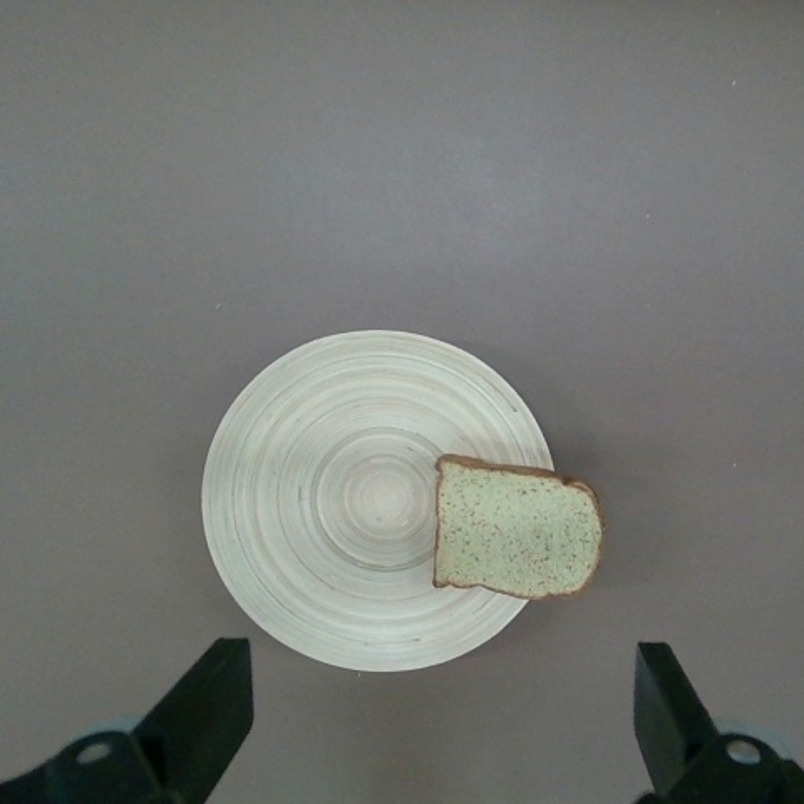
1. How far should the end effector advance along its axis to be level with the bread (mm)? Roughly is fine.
around 367 mm
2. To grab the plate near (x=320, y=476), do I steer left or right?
left
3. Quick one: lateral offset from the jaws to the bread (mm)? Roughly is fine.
38 mm to the right
